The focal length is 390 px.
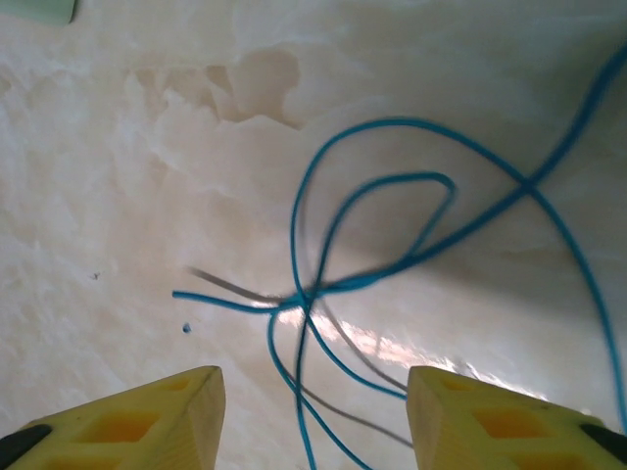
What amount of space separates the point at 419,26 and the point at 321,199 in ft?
0.207

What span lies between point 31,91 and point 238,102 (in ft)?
0.396

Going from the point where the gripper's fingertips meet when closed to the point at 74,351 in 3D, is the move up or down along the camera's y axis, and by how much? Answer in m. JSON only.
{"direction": "down", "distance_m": 0.027}

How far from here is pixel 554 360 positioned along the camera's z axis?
11.9cm

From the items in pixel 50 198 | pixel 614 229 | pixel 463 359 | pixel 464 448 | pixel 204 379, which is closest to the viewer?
pixel 464 448

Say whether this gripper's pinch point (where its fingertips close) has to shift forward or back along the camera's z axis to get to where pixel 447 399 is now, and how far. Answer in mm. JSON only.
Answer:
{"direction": "back", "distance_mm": 21}

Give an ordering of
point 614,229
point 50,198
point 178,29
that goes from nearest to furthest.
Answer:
point 614,229
point 178,29
point 50,198

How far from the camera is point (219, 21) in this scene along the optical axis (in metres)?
0.143

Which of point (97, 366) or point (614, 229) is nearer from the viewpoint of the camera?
point (614, 229)

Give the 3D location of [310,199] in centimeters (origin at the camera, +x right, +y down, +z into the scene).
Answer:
(-0.1, -1.5, 14.2)

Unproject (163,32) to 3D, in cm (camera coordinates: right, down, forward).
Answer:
(-6.1, -8.3, 15.4)

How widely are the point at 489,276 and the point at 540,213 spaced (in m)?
0.024

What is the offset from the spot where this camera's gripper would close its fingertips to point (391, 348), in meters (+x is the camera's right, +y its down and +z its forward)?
(0.027, 0.004, 0.046)

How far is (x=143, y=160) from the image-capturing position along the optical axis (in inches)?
6.65

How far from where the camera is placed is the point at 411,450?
0.143 metres

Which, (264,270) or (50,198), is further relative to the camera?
(50,198)

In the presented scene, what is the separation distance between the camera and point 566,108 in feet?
0.351

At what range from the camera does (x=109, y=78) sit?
16.8 cm

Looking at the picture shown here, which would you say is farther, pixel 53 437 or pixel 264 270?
pixel 264 270

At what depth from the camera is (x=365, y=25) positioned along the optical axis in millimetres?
124

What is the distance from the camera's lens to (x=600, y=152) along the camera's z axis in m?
0.106

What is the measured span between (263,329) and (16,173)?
0.163m

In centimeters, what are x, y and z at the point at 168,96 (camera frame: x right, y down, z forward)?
(-6.0, -5.9, 15.8)

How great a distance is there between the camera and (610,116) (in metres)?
0.103

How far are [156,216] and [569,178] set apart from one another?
0.157 metres

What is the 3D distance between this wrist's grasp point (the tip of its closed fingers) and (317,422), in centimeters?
7.5
